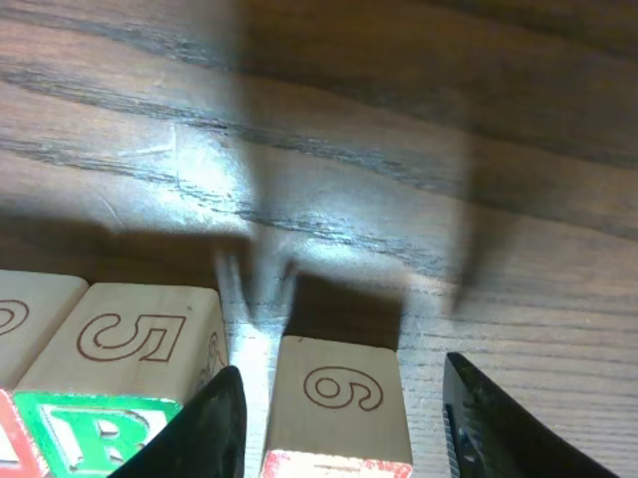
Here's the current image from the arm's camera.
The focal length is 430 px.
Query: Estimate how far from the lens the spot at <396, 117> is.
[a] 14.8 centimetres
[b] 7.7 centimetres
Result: b
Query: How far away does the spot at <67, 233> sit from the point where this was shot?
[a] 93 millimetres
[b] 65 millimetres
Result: a
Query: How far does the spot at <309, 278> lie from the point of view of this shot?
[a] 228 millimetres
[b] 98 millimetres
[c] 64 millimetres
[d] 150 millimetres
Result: b
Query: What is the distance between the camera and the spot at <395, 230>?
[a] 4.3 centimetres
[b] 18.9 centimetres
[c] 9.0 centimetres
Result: c
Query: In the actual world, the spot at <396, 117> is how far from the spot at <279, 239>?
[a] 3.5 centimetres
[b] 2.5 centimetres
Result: a
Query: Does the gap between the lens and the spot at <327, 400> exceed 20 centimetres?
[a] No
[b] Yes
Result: a
